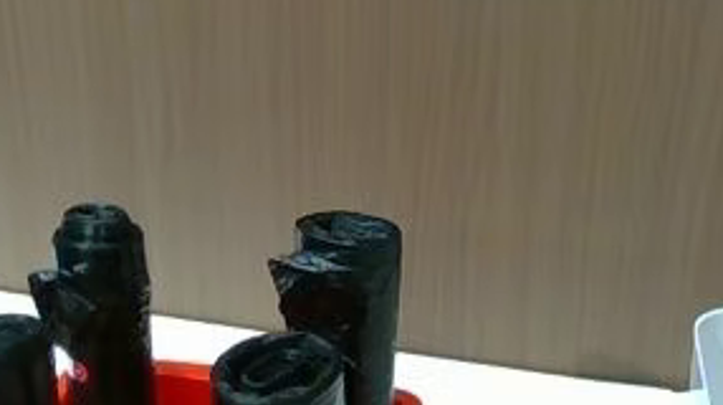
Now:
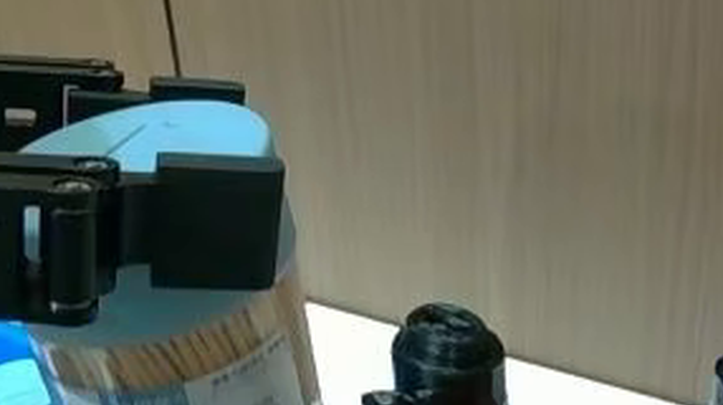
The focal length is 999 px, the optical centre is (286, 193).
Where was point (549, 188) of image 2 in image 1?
[195, 160]
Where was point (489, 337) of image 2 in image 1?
[130, 225]
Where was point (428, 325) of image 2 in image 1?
[82, 215]
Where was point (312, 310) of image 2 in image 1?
out of view
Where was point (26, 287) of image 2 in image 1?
moved
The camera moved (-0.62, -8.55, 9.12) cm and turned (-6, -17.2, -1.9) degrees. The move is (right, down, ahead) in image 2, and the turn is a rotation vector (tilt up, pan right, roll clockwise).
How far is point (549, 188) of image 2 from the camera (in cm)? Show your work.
Match in image 1: (195, 160)
Lens distortion: small
With the camera's turn undone = (195, 160) rotated by (6, 17.2, 1.9) degrees = (502, 54)
Shift in y = 54 - 188 = -134 px
Pixels from centre = 54 - 193 = -139 px
Depth = (focal length · move down - pixels from centre · move ahead) / shift = (999 · (-8.55) - (-139) · 9.12) / (-134) = (-8541.45 - (-1267.68)) / (-134) = -7273.77 / (-134) = 54.3 cm
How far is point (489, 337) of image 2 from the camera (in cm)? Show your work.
Match in image 1: (130, 225)
Lens distortion: small
With the camera's turn undone = (130, 225) rotated by (6, 17.2, 1.9) degrees = (433, 119)
Shift in y = 119 - 337 = -218 px
Pixels from centre = 119 - 193 = -74 px
Depth = (focal length · move down - pixels from centre · move ahead) / shift = (999 · (-8.55) - (-74) · 9.12) / (-218) = (-8541.45 - (-674.88)) / (-218) = -7866.57 / (-218) = 36.1 cm
